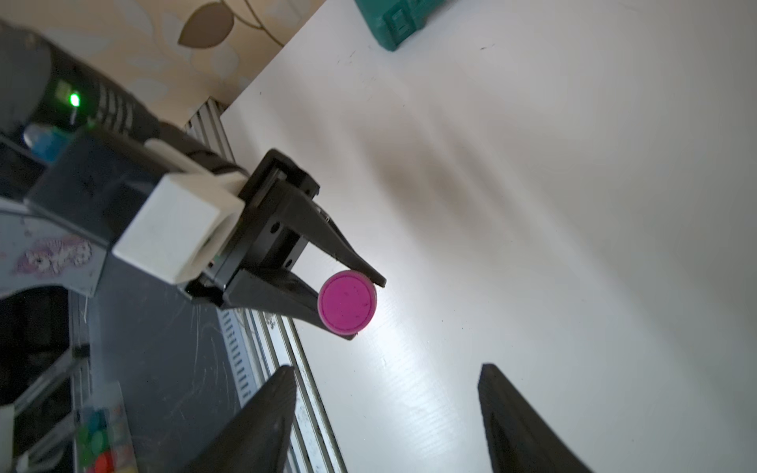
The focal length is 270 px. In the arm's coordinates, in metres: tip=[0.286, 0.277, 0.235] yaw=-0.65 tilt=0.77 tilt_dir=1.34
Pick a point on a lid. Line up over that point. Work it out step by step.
Lid: at (347, 302)
Going straight down, the gripper lands at: (455, 326)
Offset right in the picture ≈ -0.042 m
Offset up in the picture ≈ 0.026 m
Picture right, in the arm's axes = (cos(yaw), sin(yaw)) = (cos(-0.65), sin(-0.65)) = (0.796, -0.605)
Picture up, in the arm's axes = (-sin(yaw), cos(yaw)) = (0.605, 0.796)
Move = offset right × picture right + offset up × picture up = -0.042 × (0.796, -0.605) + 0.026 × (0.605, 0.796) = (-0.018, 0.046) m
Target = tip + move = (0.286, 0.277) + (-0.018, 0.046) = (0.268, 0.323) m
Distance to move = √((-0.018)² + 0.046²) = 0.049 m
Lined up before moving (within 0.02 m)? 0.049 ≥ 0.02, so no
